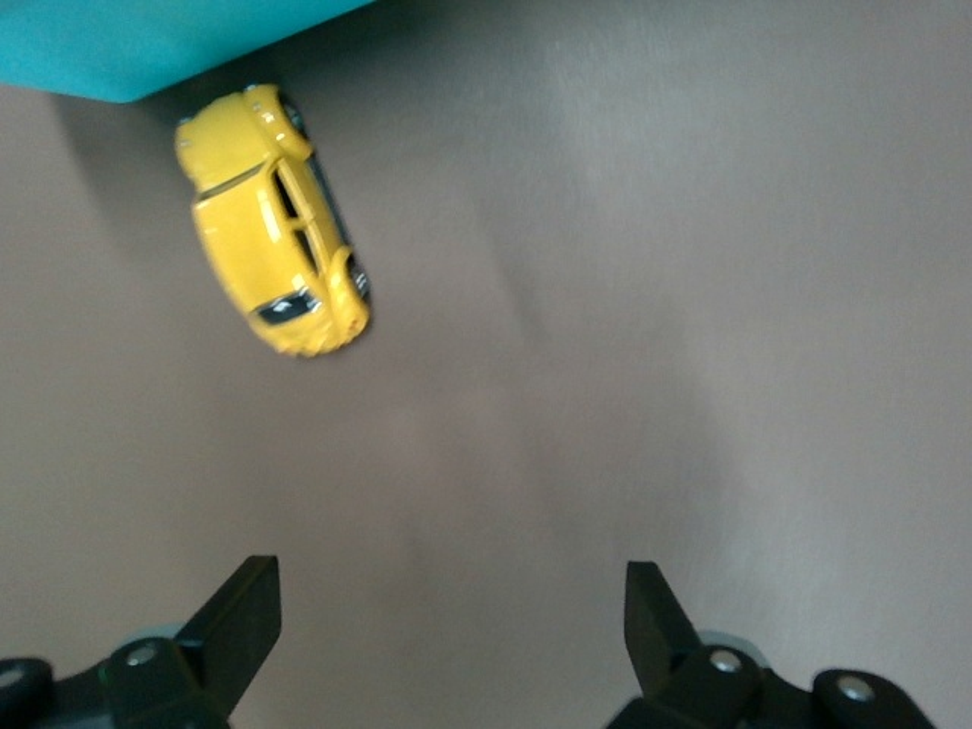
- Robot, how far forward along the approach axis is the yellow beetle car from your fingertips?
- Around 6.1 centimetres forward.
- lateral offset of the yellow beetle car from the gripper fingers?
- Roughly 7.0 centimetres left.
